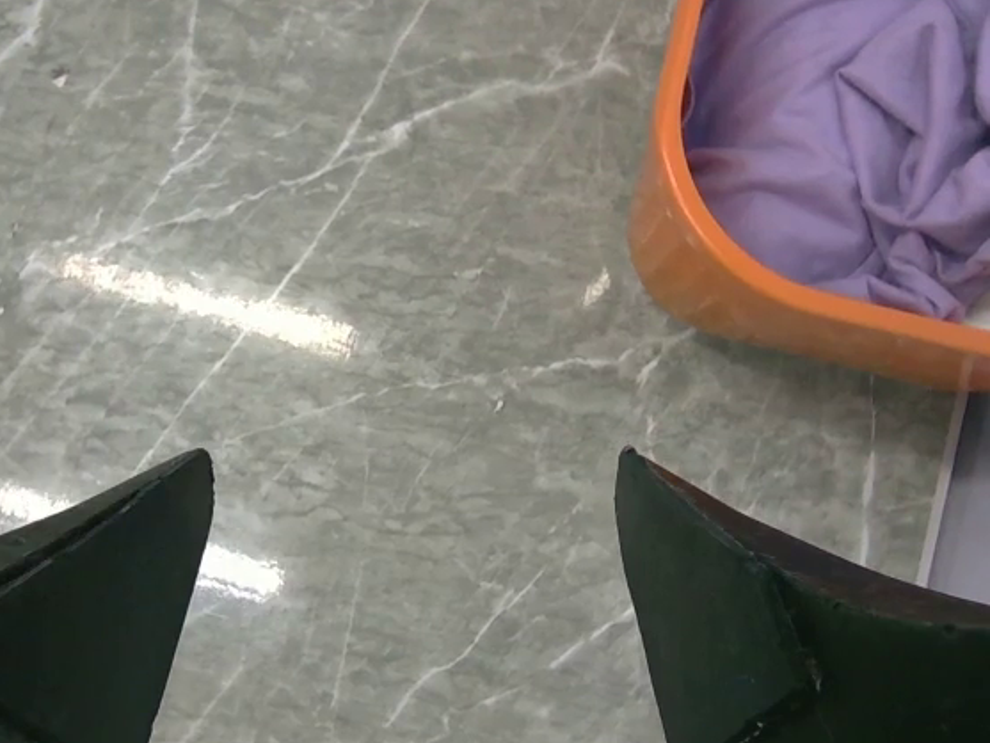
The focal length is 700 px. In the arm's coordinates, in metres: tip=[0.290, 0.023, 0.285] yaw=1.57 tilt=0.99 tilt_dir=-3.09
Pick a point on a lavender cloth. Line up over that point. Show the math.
Lavender cloth: pixel (838, 135)
Spot straight below the gripper: (465, 462)
Error right in the image ≈ 0.180 m
Error up in the image ≈ 0.153 m
Image right, in the arm's axes = (cos(yaw), sin(yaw)) = (cos(1.57), sin(1.57)) = (0.001, 1.000)
Image up, in the arm's axes = (-sin(yaw), cos(yaw)) = (-1.000, 0.001)
Move = error right × image right + error up × image up = 0.180 × (0.001, 1.000) + 0.153 × (-1.000, 0.001) = (-0.153, 0.180) m
New position = tip + move = (0.290, 0.023) + (-0.153, 0.180) = (0.137, 0.203) m
Distance to move = √((-0.153)² + 0.180²) = 0.236 m
Lined up before moving (within 0.02 m)? 0.236 ≥ 0.02, so no
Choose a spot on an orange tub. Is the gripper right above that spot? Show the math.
Orange tub: pixel (692, 265)
Spot straight below the gripper: (465, 462)
Error right in the image ≈ 0.101 m
Error up in the image ≈ 0.083 m
Image right, in the arm's axes = (cos(yaw), sin(yaw)) = (cos(1.57), sin(1.57)) = (0.001, 1.000)
Image up, in the arm's axes = (-sin(yaw), cos(yaw)) = (-1.000, 0.001)
Move = error right × image right + error up × image up = 0.101 × (0.001, 1.000) + 0.083 × (-1.000, 0.001) = (-0.083, 0.101) m
New position = tip + move = (0.290, 0.023) + (-0.083, 0.101) = (0.207, 0.124) m
Distance to move = √((-0.083)² + 0.101²) = 0.131 m
Lined up (within 0.02 m)? 0.131 ≥ 0.02, so no
